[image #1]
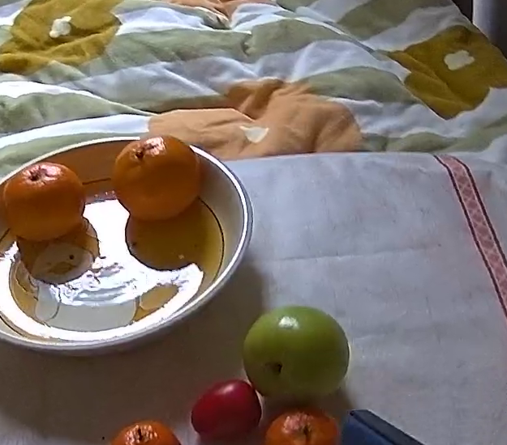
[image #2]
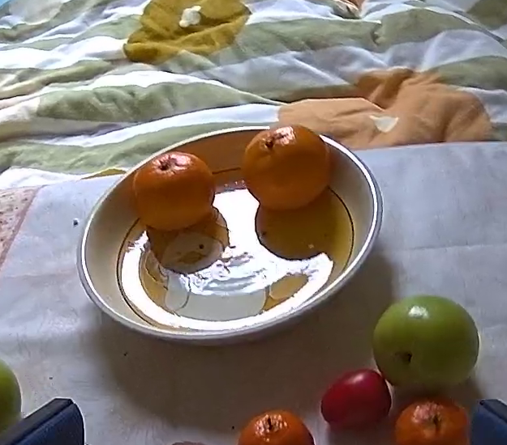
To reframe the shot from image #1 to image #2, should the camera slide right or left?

Left.

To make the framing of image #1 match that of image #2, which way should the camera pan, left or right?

Left.

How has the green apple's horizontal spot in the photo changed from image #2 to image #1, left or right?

Left.

